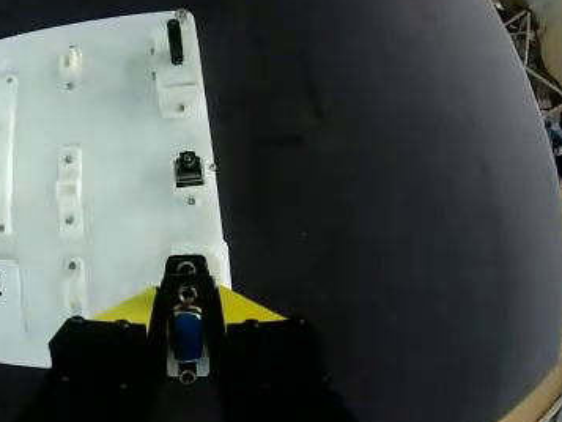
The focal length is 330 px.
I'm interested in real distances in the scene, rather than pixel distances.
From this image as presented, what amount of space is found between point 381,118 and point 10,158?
28.3cm

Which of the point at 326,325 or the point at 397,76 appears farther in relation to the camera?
the point at 397,76

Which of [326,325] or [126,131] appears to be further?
[326,325]

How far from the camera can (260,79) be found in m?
0.234

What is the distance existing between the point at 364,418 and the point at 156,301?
22.2 centimetres

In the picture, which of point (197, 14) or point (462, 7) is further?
point (462, 7)

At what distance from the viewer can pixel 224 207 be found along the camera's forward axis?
0.215 m

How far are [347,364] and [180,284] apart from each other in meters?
0.174

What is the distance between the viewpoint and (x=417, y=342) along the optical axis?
247 mm

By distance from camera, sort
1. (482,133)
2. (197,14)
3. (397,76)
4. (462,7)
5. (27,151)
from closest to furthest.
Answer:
(27,151)
(197,14)
(397,76)
(482,133)
(462,7)

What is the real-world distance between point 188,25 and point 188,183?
0.126m

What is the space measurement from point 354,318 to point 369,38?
236mm

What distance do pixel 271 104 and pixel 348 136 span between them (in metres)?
0.064

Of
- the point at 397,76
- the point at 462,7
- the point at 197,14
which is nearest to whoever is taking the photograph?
the point at 197,14

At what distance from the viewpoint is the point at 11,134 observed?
167mm

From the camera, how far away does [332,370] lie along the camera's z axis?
224 mm

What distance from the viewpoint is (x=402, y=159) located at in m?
0.260

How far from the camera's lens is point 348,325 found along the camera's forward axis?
0.757 ft

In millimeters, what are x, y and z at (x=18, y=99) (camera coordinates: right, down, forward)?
(-184, -77, 173)

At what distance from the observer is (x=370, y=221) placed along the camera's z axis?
0.802ft

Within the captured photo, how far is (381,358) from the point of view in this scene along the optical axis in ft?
0.774

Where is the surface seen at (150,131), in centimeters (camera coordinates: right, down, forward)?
(-8.4, -5.1, 19.9)

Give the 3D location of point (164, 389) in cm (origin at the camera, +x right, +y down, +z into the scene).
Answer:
(-6.9, 12.1, 18.9)
